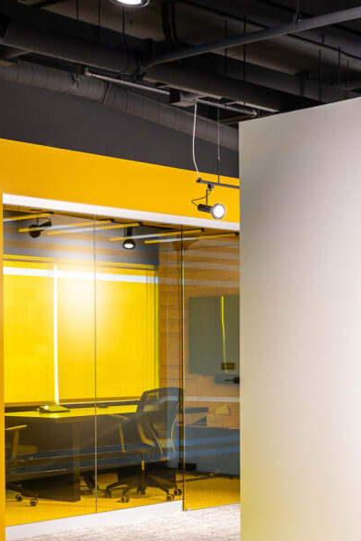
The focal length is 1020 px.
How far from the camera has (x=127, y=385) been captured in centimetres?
990

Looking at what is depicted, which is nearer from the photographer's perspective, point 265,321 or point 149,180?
point 265,321

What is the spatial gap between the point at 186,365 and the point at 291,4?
12.2ft

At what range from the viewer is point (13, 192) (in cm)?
863

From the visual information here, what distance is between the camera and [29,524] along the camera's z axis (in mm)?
8868

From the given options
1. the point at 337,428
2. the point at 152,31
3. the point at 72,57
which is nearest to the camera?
the point at 337,428

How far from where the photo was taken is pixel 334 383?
6.69 metres

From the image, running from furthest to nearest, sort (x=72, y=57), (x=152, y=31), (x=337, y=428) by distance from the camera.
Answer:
1. (x=152, y=31)
2. (x=72, y=57)
3. (x=337, y=428)

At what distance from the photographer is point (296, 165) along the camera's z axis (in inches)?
279

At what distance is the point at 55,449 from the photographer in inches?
362

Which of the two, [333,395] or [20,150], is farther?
[20,150]

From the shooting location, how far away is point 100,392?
9620mm

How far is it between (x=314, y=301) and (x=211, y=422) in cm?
411

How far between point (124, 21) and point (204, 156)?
368cm

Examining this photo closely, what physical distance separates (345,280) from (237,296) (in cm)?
428

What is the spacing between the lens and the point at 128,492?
32.3 ft

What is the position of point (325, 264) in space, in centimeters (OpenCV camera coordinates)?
(98, -4, 683)

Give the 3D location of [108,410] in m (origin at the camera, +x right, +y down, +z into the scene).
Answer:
(-0.68, 1.32, 9.68)

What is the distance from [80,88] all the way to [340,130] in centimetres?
319

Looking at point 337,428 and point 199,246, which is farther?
point 199,246

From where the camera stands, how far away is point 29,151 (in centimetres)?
878

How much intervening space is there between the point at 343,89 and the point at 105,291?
3.87 m

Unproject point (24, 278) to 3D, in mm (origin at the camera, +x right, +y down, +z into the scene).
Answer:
(-1355, 73, 8994)
